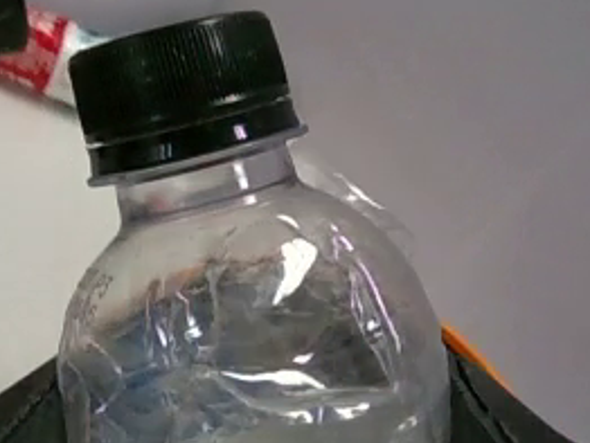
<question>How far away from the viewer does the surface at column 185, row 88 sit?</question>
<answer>Around 4.6 inches</answer>
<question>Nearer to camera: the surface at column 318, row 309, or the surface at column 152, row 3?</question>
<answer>The surface at column 318, row 309</answer>
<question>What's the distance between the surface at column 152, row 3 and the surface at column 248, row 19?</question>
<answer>Around 30.3 inches</answer>
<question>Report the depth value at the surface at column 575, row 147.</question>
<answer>Around 24.5 inches</answer>
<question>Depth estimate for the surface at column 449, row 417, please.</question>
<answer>Around 4.8 inches</answer>
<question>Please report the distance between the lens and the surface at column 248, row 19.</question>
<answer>Around 4.9 inches</answer>
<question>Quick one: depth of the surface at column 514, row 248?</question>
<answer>Around 26.6 inches</answer>
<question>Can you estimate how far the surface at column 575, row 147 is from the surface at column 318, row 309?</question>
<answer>Around 21.6 inches</answer>
